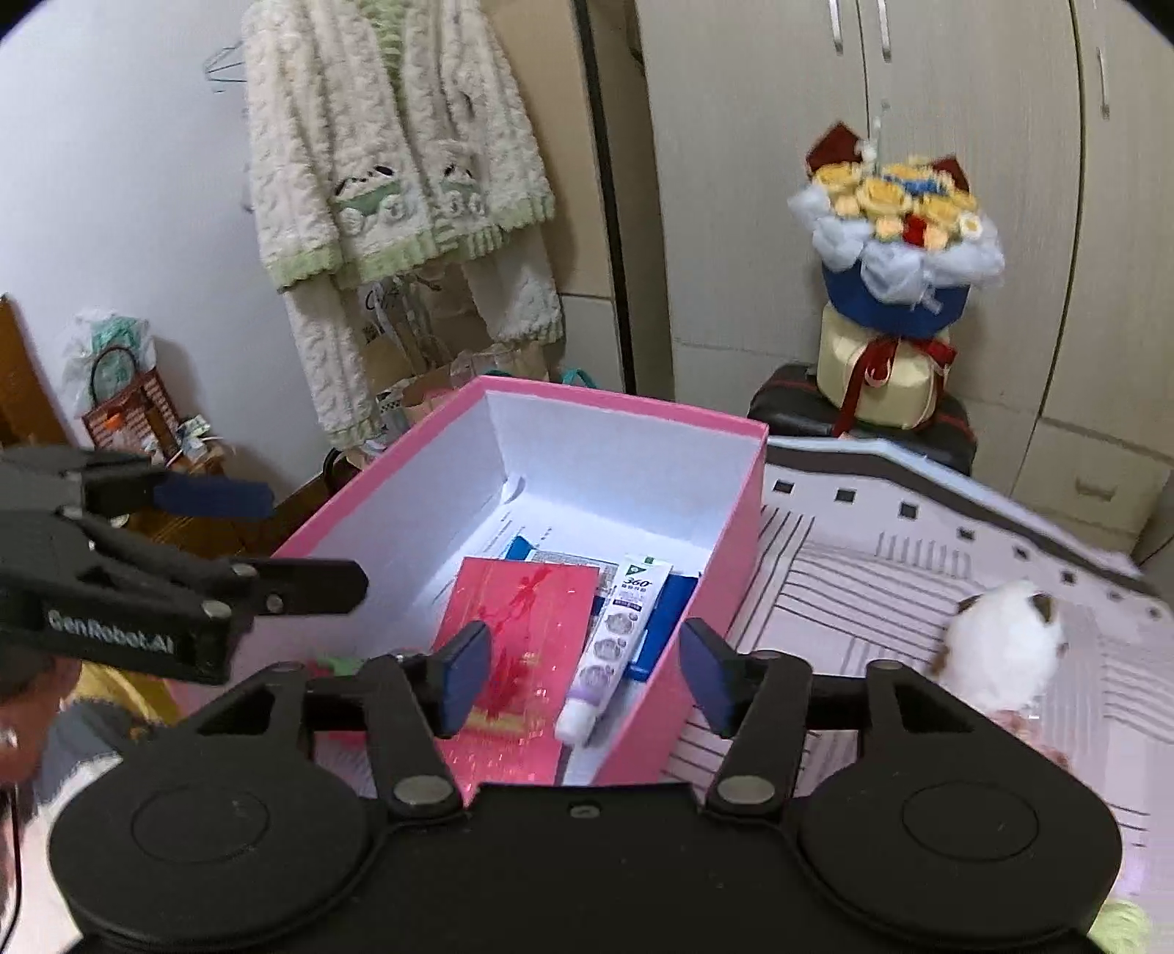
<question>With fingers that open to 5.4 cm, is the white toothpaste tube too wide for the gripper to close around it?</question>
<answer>no</answer>
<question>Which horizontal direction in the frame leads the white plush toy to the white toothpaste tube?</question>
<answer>left</answer>
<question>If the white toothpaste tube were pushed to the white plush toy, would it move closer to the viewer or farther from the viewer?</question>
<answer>closer</answer>
